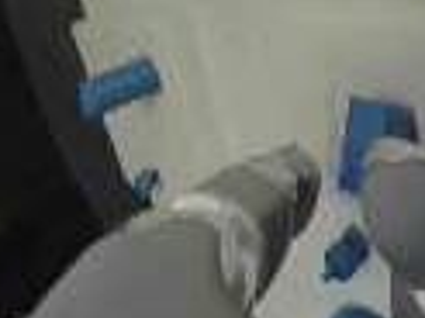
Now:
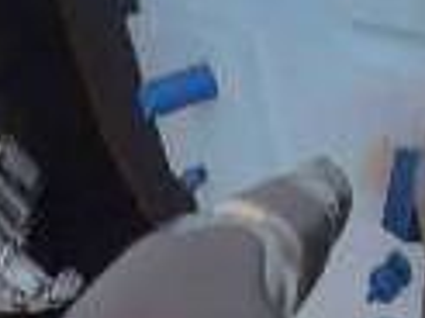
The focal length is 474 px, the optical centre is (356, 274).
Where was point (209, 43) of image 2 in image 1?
[149, 31]
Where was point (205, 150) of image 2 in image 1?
[154, 145]
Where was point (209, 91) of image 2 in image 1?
[153, 84]
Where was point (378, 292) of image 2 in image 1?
[336, 270]
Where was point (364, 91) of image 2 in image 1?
[303, 51]
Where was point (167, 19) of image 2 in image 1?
[110, 17]
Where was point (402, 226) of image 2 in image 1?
[358, 177]
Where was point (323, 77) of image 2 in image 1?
[262, 46]
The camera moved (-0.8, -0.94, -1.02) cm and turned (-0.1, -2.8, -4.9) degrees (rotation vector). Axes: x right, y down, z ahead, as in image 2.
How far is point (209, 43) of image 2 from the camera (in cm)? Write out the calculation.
Match in image 1: (149, 31)
Lens distortion: too large to triangulate
Depth ≈ 22.7 cm
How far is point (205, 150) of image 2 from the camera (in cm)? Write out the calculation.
Match in image 1: (154, 145)
Lens distortion: too large to triangulate
Depth ≈ 27.6 cm
